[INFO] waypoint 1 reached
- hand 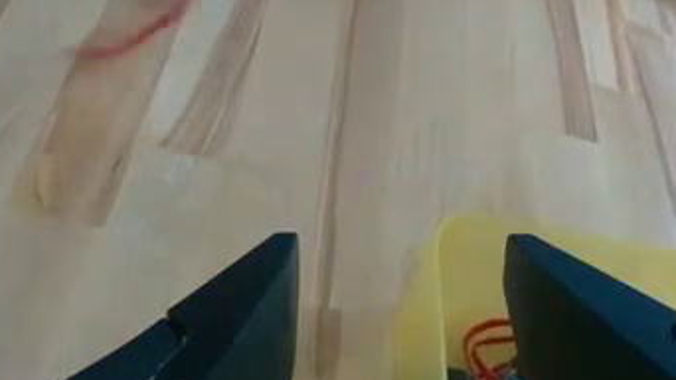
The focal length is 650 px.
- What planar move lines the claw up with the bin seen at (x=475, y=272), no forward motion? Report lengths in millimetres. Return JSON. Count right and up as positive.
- {"right_mm": 40, "up_mm": -89}
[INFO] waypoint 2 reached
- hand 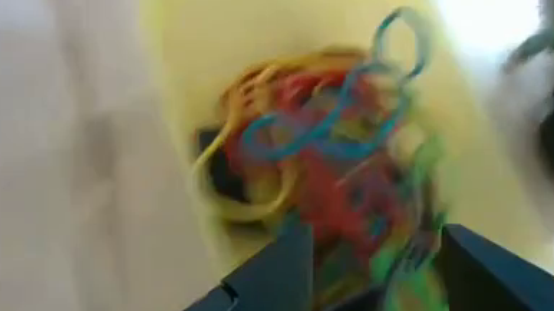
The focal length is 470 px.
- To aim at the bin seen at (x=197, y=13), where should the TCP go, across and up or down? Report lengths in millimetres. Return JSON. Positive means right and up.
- {"right_mm": -90, "up_mm": 46}
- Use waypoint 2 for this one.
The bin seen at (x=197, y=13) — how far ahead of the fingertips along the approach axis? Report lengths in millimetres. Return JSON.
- {"estimate_mm": 168}
